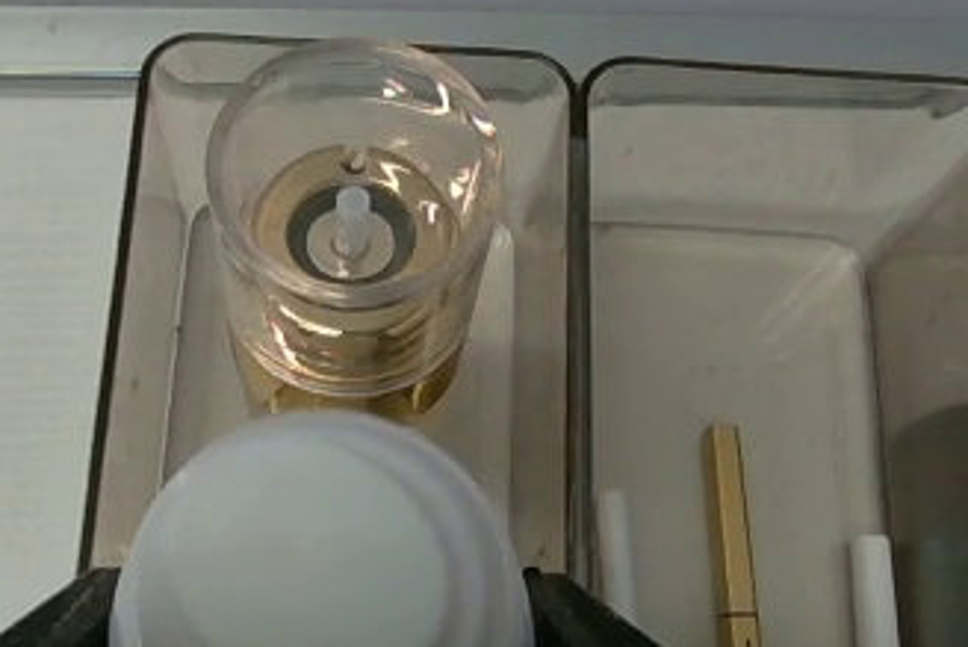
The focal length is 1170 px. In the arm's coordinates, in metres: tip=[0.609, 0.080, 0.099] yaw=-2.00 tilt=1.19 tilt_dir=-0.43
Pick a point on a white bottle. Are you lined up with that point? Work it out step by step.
White bottle: pixel (320, 636)
Where the gripper would land if lowered vertically: (320, 595)
Gap right in the image: about 0.000 m
Gap up in the image: about -0.013 m
Image right, in the arm's axes = (cos(yaw), sin(yaw)) = (cos(-2.00), sin(-2.00)) = (-0.416, -0.909)
Image up, in the arm's axes = (-sin(yaw), cos(yaw)) = (0.909, -0.416)
Move = gap right * image right + gap up * image up = 0.000 * (-0.416, -0.909) + (-0.013) * (0.909, -0.416) = (-0.012, 0.005) m
New position = tip + move = (0.609, 0.080) + (-0.012, 0.005) = (0.597, 0.085) m
Distance to move = sqrt((-0.012)^2 + 0.005^2) = 0.013 m
Lined up (within 0.02 m)? 0.013 < 0.02, so yes
